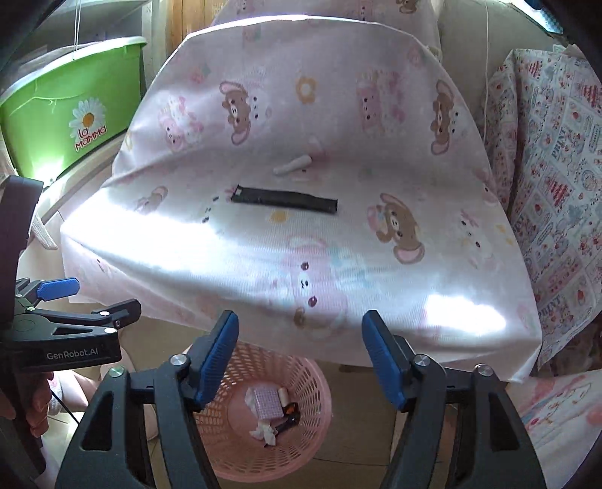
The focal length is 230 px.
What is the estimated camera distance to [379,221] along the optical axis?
20.2cm

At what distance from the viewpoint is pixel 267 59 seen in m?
0.195

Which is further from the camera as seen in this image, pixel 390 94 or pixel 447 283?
pixel 390 94

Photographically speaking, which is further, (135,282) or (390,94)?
(390,94)

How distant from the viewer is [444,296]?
14.4 cm

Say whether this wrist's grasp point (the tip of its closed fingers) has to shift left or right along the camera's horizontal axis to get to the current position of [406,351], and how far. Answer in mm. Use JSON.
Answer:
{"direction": "right", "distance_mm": 42}

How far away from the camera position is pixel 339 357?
0.494ft

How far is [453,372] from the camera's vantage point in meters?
0.067

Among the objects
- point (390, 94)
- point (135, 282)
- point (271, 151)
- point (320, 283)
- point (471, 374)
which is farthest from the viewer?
point (271, 151)

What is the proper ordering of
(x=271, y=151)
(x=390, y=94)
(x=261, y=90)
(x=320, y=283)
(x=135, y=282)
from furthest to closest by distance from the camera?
1. (x=271, y=151)
2. (x=261, y=90)
3. (x=390, y=94)
4. (x=135, y=282)
5. (x=320, y=283)

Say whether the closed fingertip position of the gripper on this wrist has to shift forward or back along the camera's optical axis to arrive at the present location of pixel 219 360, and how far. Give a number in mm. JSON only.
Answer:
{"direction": "back", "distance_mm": 46}

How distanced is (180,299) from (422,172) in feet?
1.017

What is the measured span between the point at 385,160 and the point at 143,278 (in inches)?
11.75

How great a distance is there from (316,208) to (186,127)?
22.1cm

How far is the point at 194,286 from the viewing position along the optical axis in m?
0.151

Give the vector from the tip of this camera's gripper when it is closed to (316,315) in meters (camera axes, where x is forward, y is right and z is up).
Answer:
(0.008, 0.008, -0.001)

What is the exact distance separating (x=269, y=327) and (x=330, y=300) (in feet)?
0.148

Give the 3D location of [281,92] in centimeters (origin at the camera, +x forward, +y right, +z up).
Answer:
(22.8, -2.3, 19.3)

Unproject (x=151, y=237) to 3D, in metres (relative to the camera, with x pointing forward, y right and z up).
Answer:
(0.178, -0.136, 0.015)

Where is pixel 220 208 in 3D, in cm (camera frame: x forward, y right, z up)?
(20.6, -7.6, 4.3)

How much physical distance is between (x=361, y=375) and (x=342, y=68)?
57.7 centimetres

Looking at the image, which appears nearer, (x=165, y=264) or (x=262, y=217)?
(x=165, y=264)

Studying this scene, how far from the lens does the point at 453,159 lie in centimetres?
24.2

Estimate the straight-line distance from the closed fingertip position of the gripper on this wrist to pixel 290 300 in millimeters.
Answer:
17

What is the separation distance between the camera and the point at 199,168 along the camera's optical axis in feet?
0.886

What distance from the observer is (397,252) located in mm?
175

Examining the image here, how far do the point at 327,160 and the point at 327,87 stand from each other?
95 millimetres
